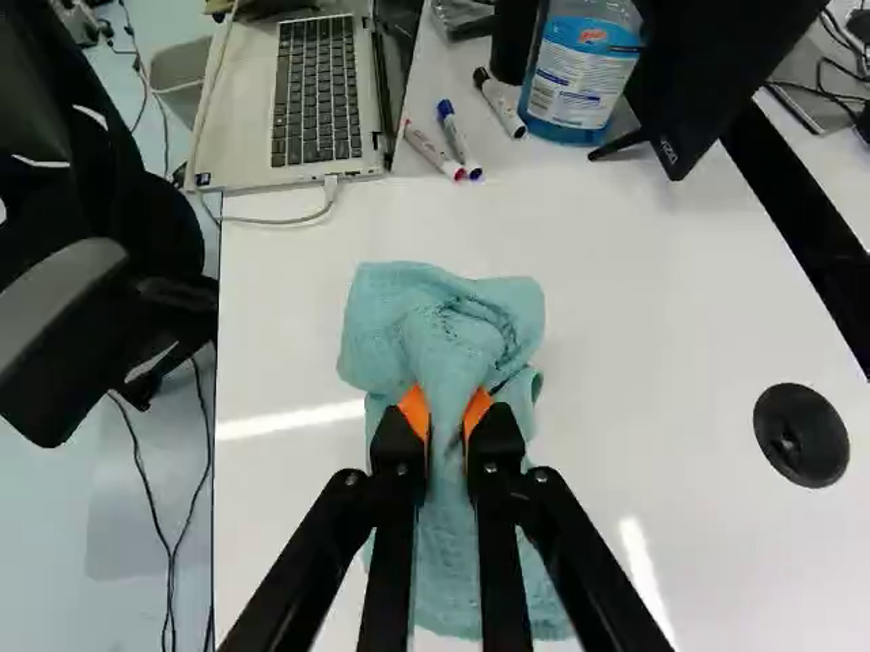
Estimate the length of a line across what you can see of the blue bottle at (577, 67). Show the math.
Actual size: about 10.2 cm
Endpoints: (529, 57), (629, 78)
Size in the image = sqrt((629 - 529)^2 + (78 - 57)^2) = 102 px
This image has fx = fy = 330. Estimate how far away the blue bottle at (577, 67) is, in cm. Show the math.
Depth = focal length * actual size / size in the image = 330 * 10.2 / 102 = 33.0 cm
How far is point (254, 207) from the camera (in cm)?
35.5
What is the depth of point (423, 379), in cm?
14.2
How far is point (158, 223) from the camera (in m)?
0.552
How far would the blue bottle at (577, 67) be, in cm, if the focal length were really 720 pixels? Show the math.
Depth = focal length * actual size / size in the image = 720 * 10.2 / 102 = 72.0 cm
